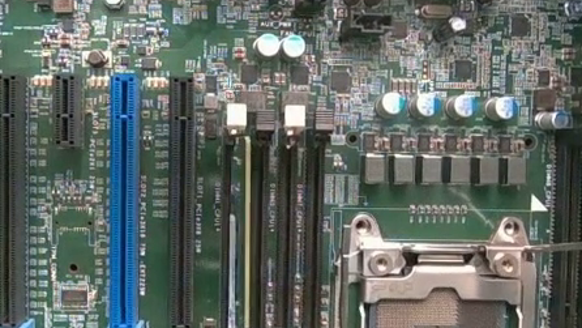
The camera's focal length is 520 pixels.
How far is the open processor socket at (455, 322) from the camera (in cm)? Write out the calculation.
Actual size ≈ 6.7 cm
Endpoints: (360, 320), (535, 325)
Size in pixels = √((535 − 360)² + (325 − 320)²) = 175 px
Depth = focal length × actual size ÷ size in pixels = 520 × 6.7 ÷ 175 = 19.9 cm
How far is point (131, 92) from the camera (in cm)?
17.9
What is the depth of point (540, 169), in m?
0.192
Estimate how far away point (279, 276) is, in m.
0.189
